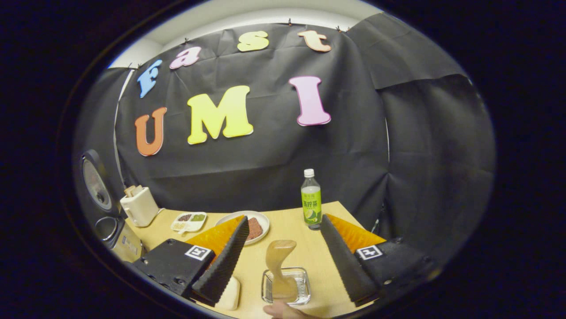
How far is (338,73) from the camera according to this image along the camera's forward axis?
1.948ft

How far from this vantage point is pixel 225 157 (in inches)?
25.51

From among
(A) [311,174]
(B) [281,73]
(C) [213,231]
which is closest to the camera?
(C) [213,231]

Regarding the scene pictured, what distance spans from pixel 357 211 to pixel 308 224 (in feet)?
1.543

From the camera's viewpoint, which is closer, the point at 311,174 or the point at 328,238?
the point at 328,238

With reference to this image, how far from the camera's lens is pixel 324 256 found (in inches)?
11.20

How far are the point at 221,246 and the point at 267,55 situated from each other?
0.931m

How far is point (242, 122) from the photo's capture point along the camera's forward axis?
64.1cm

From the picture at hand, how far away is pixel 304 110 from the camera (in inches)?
24.34

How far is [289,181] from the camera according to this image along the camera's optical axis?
0.678 metres

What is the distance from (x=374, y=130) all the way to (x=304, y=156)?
0.429 metres

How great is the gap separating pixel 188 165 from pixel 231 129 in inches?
12.68

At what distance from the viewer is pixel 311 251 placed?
1.026 ft

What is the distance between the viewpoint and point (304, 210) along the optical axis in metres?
0.437

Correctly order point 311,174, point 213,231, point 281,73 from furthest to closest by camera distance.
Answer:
point 281,73 → point 311,174 → point 213,231

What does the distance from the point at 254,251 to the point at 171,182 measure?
62.4cm

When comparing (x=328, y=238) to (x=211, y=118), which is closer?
(x=328, y=238)

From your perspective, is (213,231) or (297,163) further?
(297,163)

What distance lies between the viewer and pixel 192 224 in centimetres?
44.0

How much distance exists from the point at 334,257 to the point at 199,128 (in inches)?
30.58

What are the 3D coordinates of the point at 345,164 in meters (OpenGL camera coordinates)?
(0.319, -0.009, -0.674)

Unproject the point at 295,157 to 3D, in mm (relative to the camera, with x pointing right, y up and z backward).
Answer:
(57, 30, -661)

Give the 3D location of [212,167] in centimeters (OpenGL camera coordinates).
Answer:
(-35.0, -2.6, -64.3)
